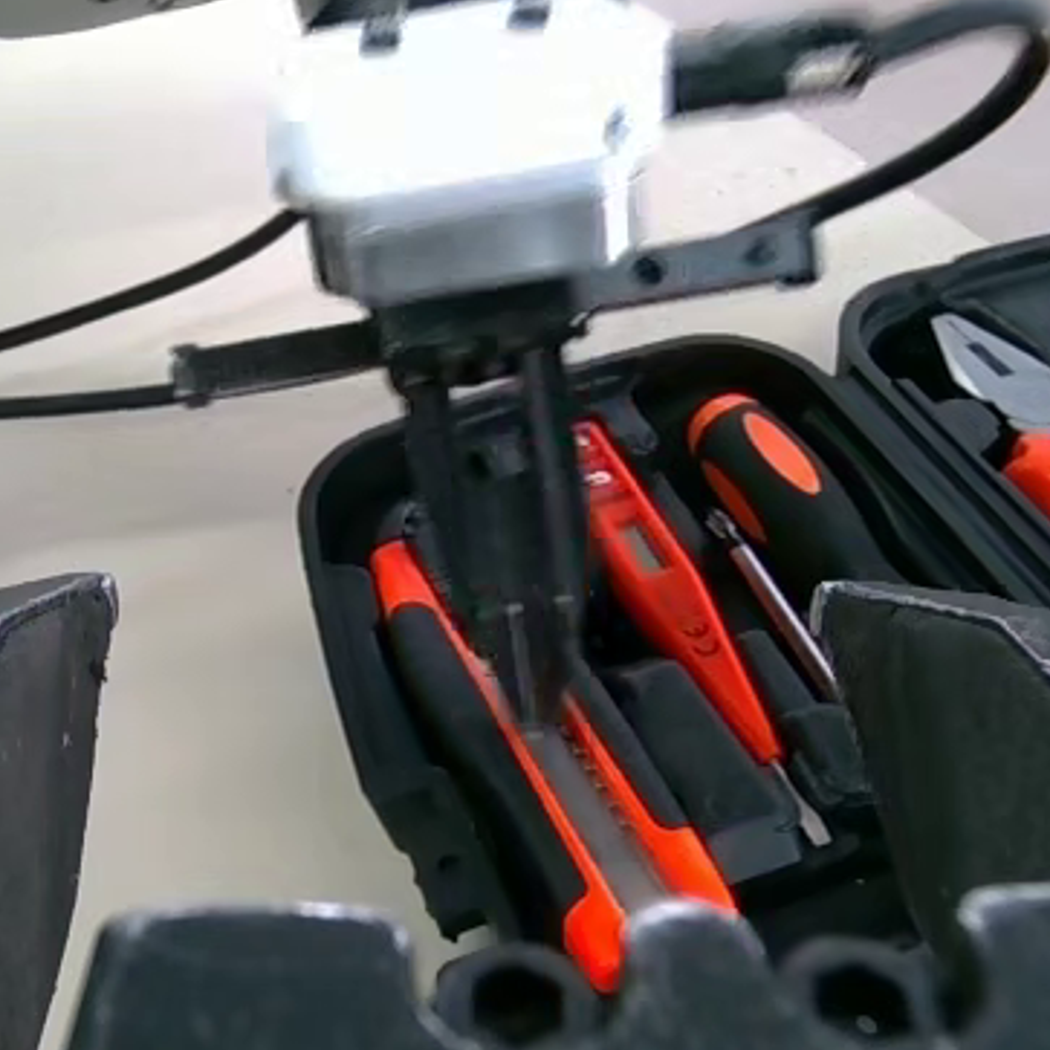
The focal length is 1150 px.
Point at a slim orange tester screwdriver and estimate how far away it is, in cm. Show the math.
Position in the image: (649, 617)
Edges: (646, 636), (711, 593)
Size in pixels = sqrt((711 - 646)^2 + (636 - 593)^2) = 78 px
Physical size ≈ 1.8 cm
Distance = focal length * physical size / size in pixels = 1150 * 1.8 / 78 = 26.5 cm
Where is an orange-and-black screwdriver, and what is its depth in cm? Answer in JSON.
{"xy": [756, 452], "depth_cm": 27.7}
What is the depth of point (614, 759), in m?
0.224
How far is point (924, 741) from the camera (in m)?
0.086
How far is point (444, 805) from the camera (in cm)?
21.9
